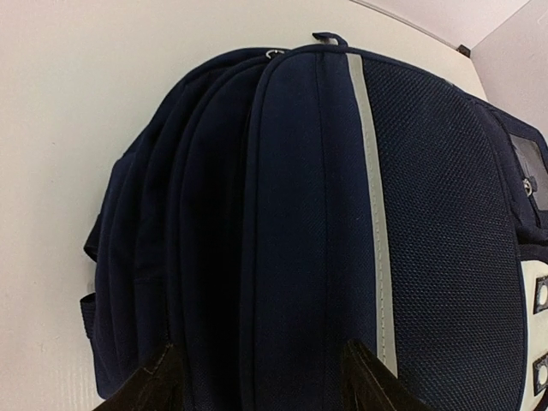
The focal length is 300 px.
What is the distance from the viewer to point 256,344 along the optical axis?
9.0 cm

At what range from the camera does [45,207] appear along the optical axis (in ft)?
0.593

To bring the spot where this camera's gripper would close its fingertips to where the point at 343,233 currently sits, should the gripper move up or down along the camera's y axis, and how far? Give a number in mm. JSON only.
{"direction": "up", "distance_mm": 41}

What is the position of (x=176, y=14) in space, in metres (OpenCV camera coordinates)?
(-0.098, -0.207, 0.262)

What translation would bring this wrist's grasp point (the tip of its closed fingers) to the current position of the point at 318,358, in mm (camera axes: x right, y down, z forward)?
(15, 1, -2)

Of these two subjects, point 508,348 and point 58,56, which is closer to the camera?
point 508,348

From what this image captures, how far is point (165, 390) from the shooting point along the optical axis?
0.064 meters

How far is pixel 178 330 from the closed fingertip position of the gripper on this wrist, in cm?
3.6

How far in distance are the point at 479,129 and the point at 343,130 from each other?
104 mm

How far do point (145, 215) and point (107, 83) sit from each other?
0.170 metres

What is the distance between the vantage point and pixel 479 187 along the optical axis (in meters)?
0.133

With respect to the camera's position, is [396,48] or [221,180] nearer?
[221,180]

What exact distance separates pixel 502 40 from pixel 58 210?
0.700m

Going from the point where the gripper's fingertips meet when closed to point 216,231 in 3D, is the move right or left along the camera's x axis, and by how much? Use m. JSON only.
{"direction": "left", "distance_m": 0.022}

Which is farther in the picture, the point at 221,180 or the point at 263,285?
the point at 221,180

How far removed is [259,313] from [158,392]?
42mm

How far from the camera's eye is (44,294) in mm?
165

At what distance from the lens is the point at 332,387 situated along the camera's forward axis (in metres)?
0.089

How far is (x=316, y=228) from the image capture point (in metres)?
0.105

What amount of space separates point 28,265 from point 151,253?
13.5 centimetres

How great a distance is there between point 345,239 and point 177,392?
0.250 feet

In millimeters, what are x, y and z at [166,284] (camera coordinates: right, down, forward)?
(-39, 30, 107)

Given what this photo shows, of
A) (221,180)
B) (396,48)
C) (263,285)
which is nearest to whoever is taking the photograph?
(263,285)

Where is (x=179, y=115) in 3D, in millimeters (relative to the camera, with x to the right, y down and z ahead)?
(-43, -45, 136)

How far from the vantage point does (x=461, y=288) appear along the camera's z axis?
114mm

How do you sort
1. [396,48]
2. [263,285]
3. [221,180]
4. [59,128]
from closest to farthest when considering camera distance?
[263,285] < [221,180] < [59,128] < [396,48]

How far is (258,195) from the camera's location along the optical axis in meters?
0.104
